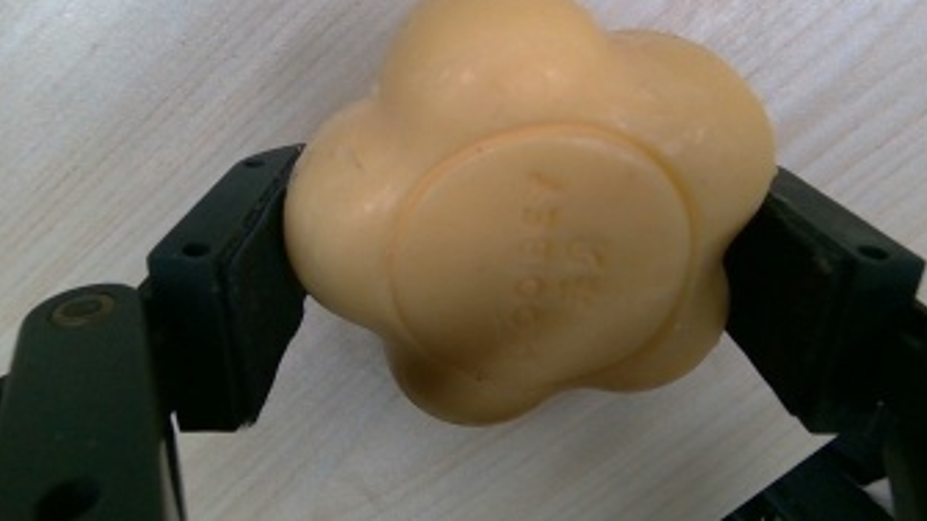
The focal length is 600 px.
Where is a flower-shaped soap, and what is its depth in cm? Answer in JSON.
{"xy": [525, 197], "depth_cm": 7.1}
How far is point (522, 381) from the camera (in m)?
0.08
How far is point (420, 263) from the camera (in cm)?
7.4
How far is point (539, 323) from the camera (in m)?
0.08
